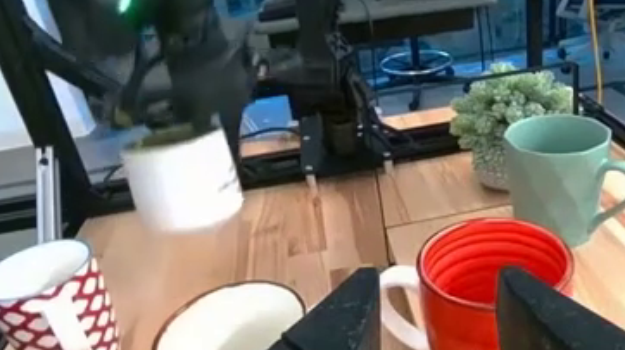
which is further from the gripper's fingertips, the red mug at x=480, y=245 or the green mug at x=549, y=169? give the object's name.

the green mug

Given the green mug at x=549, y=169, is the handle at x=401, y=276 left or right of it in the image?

left

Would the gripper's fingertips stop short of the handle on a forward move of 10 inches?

no

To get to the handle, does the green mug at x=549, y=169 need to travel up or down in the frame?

down

